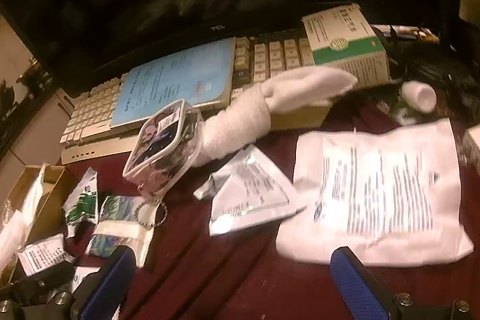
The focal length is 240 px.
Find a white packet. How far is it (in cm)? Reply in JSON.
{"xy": [250, 191], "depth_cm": 15.7}
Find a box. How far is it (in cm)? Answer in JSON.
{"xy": [343, 41], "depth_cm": 17.5}
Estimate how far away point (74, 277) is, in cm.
17.9
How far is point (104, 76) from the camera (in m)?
0.345
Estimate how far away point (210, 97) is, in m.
0.232
